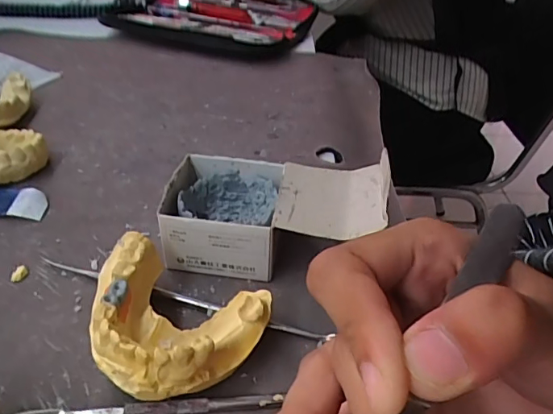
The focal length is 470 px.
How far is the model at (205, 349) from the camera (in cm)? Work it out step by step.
Edge pixels: (99, 271), (258, 343)
Real size: about 6.9 cm
Size in pixels = sqrt((258 - 99)^2 + (343 - 271)^2) = 175 px
Distance from the camera = focal length * real size / size in pixels = 470 * 6.9 / 175 = 18.5 cm
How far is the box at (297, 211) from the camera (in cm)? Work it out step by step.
Edge pixels: (156, 217), (388, 211)
Real size: about 11.9 cm
Size in pixels = sqrt((388 - 156)^2 + (217 - 211)^2) = 232 px
Distance from the camera = focal length * real size / size in pixels = 470 * 11.9 / 232 = 24.1 cm
